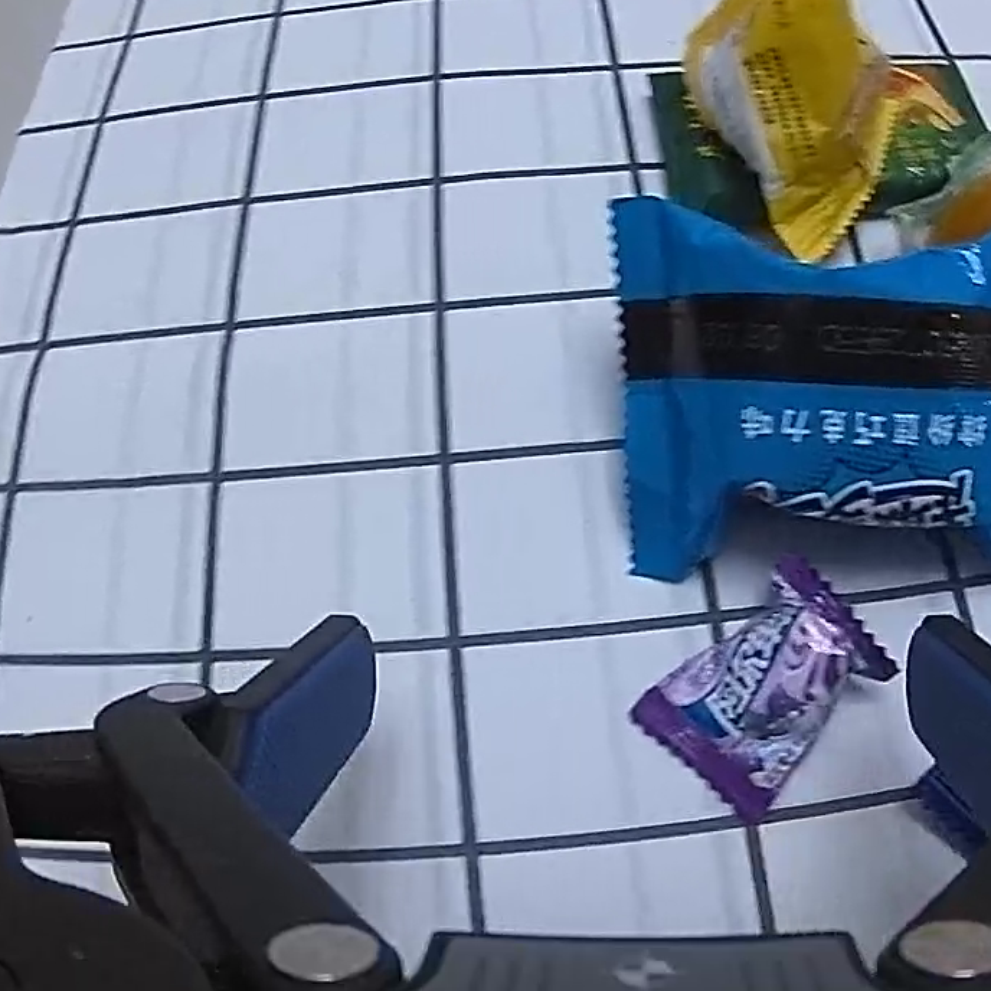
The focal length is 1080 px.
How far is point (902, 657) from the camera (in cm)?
19.0
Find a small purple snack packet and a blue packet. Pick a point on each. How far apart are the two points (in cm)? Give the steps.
Small purple snack packet: at (743, 707), depth ≈ 17.6 cm
Blue packet: at (872, 395), depth ≈ 17.7 cm
Offset in the image plane ≈ 5.7 cm
Depth offset = 17.7 − 17.6 = 0.1 cm
Straight-line distance = √(offset in the image plane² + depth offset²) = √(5.7² + 0.1²) = 5.7 cm
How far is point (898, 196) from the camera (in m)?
0.244
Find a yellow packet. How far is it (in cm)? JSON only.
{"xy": [784, 77], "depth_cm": 21.4}
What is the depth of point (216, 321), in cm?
22.6
